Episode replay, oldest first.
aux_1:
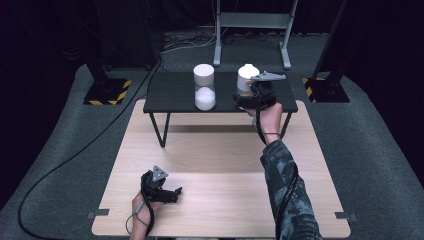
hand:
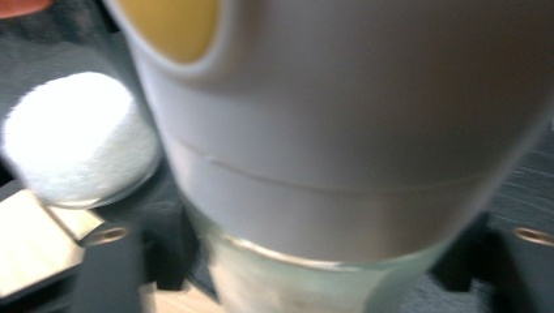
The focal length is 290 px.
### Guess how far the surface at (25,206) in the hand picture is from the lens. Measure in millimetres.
401 millimetres

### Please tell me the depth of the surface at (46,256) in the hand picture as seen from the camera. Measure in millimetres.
349 millimetres

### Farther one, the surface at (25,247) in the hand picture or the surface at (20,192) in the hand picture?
the surface at (20,192) in the hand picture

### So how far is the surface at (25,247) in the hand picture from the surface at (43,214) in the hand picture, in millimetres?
54 millimetres

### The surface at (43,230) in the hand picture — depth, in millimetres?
375 millimetres

